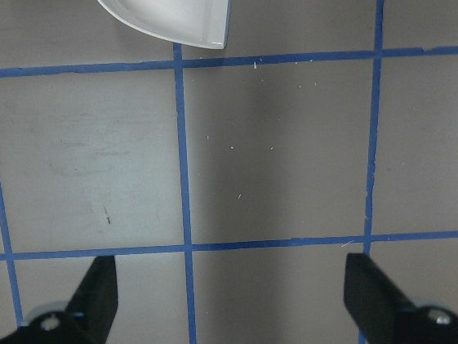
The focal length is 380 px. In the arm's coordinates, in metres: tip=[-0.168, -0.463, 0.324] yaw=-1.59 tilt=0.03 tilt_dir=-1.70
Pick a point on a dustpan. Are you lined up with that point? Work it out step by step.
Dustpan: pixel (175, 6)
Going straight down, the gripper lands at: (211, 141)
Gap right in the picture ≈ -0.040 m
Gap up in the picture ≈ 0.158 m
Picture right, in the arm's axes = (cos(yaw), sin(yaw)) = (cos(-1.59), sin(-1.59)) = (-0.019, -1.000)
Picture up, in the arm's axes = (-sin(yaw), cos(yaw)) = (1.000, -0.019)
Move = gap right · picture right + gap up · picture up = -0.040 · (-0.019, -1.000) + 0.158 · (1.000, -0.019) = (0.159, 0.037) m
Target = tip + move = (-0.168, -0.463) + (0.159, 0.037) = (-0.009, -0.426) m
Distance to move = √(0.159² + 0.037²) = 0.163 m
Lined up (within 0.02 m)? 0.163 ≥ 0.02, so no
